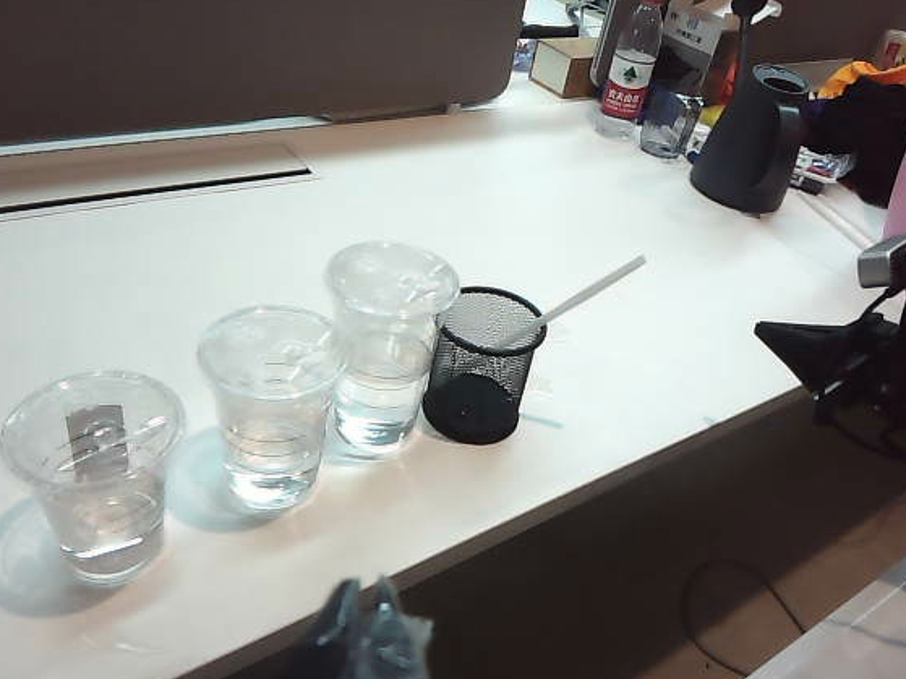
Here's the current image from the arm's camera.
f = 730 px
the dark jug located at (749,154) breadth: 11.8 cm.
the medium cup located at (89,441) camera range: 42.3 cm.
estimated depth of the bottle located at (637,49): 117.3 cm.
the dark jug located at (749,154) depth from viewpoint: 102.5 cm.
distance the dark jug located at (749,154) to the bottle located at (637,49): 27.4 cm.
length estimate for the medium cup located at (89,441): 12.3 cm.
